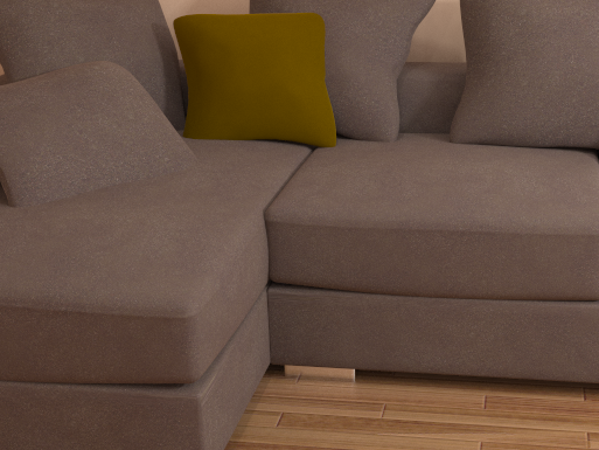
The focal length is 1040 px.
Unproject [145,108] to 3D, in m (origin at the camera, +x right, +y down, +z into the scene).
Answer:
(-0.49, -0.37, 3.33)

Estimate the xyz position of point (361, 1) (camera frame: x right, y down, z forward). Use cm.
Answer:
(23, -82, 376)

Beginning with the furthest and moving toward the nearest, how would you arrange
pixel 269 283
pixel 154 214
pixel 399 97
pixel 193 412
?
pixel 399 97, pixel 269 283, pixel 154 214, pixel 193 412

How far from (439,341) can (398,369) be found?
158mm

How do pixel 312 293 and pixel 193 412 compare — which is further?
pixel 312 293

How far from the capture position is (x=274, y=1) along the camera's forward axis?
12.8ft

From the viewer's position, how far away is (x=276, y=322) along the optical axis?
312 cm

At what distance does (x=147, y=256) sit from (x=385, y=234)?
2.28 feet

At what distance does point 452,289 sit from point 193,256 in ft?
2.53

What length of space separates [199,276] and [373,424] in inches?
28.1

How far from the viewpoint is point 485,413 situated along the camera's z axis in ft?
9.66

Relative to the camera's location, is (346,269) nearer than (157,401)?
No

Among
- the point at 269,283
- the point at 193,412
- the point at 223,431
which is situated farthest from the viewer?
the point at 269,283

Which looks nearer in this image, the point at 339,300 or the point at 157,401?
the point at 157,401

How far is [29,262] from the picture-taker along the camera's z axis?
2.64 m

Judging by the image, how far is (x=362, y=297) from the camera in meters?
3.04

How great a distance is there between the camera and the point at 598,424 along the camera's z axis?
2.85 m

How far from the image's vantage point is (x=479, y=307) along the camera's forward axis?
2967mm

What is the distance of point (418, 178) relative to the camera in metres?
3.15

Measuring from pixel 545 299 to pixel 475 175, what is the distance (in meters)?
0.45

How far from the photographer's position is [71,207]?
296 cm

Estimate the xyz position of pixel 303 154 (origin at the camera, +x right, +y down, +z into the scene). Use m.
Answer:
(0.01, -0.24, 3.60)

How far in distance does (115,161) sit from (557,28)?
1525 mm
